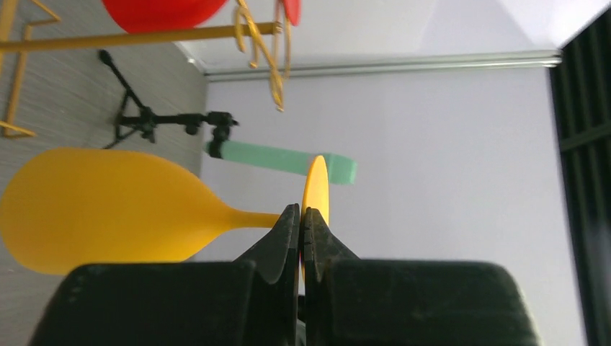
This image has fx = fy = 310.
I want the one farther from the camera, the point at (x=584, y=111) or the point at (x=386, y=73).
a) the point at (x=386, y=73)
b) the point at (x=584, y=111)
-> b) the point at (x=584, y=111)
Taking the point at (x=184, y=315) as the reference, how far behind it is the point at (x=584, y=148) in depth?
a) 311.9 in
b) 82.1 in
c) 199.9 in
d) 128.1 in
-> b) 82.1 in
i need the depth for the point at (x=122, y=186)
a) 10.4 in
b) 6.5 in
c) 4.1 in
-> b) 6.5 in
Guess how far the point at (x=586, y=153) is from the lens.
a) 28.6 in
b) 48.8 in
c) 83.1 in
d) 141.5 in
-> c) 83.1 in
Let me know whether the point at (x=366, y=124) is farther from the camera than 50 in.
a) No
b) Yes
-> a) No
